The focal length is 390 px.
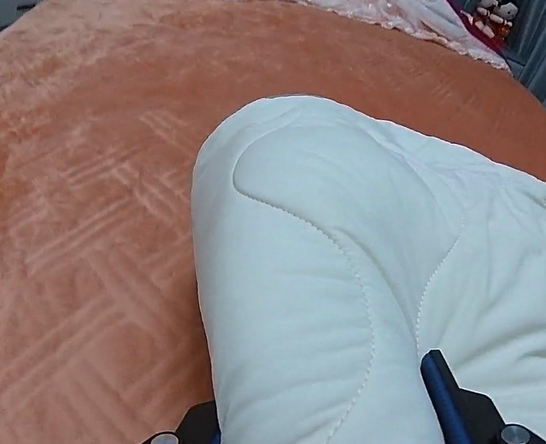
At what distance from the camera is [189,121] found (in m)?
0.548

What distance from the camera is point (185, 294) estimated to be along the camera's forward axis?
0.346 meters

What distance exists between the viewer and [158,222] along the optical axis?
0.403m

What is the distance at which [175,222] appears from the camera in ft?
1.335

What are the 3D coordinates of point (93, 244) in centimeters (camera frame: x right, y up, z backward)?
(-18.6, -1.8, -36.9)

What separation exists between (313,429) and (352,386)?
0.014 metres

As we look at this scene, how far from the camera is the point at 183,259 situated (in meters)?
0.374

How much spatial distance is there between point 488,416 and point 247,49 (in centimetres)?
82.7

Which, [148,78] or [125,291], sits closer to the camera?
[125,291]

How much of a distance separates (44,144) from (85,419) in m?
0.381

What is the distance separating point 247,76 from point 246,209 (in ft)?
2.010

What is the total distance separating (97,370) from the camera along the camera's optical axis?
278mm

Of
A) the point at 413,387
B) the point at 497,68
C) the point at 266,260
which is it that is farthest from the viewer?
the point at 497,68

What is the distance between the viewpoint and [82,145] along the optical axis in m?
0.477

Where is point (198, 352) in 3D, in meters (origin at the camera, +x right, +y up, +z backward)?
(-0.064, -0.106, -0.306)

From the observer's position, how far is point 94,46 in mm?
717

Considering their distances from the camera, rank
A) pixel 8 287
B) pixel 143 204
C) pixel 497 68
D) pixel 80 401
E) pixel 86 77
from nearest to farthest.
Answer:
pixel 80 401 → pixel 8 287 → pixel 143 204 → pixel 86 77 → pixel 497 68

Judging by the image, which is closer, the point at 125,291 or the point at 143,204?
the point at 125,291

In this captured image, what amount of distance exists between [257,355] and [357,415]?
2.9cm

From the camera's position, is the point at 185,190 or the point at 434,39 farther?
the point at 434,39

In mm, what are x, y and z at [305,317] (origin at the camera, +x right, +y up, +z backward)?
(8, -25, -99)

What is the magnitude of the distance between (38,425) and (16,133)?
42.5 cm

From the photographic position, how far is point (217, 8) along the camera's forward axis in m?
1.003
